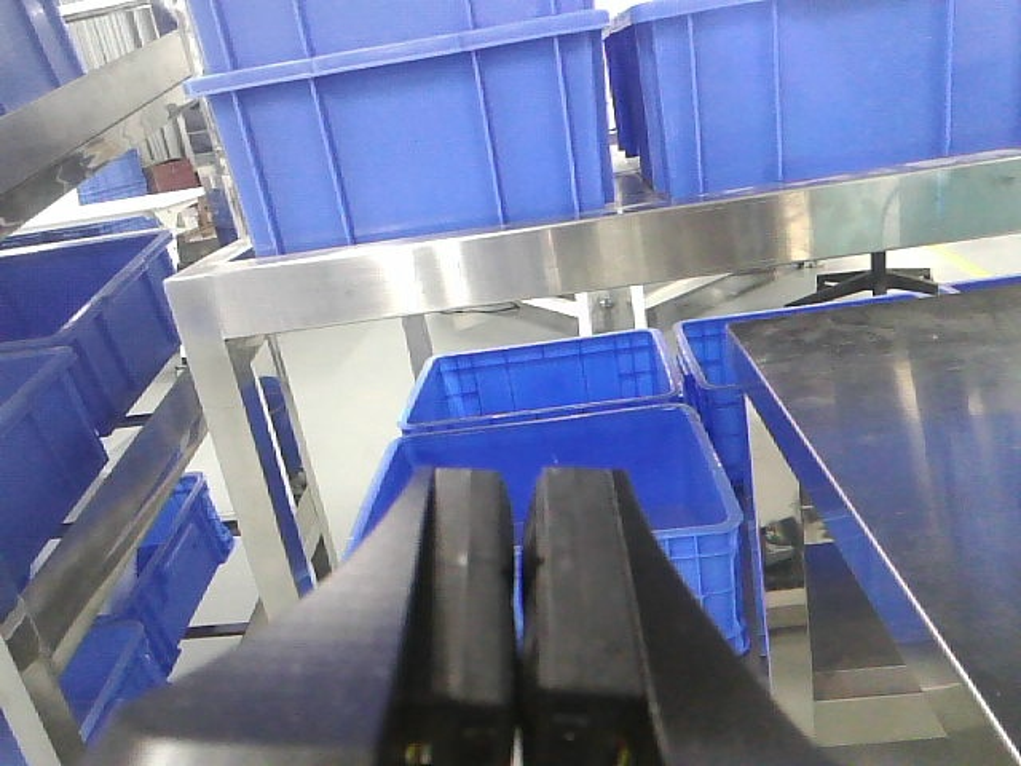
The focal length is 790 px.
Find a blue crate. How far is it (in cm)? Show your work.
Pixel: (402, 139)
Opposite edges: (233, 172), (604, 109)
Apparent size = sqrt((604 - 233)^2 + (172 - 109)^2) = 376 px
Actual size ≈ 31.6 cm
Distance = focal length * actual size / apparent size = 790 * 31.6 / 376 = 66.4 cm
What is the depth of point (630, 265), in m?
0.632
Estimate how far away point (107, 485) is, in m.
0.926
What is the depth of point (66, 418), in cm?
97.2
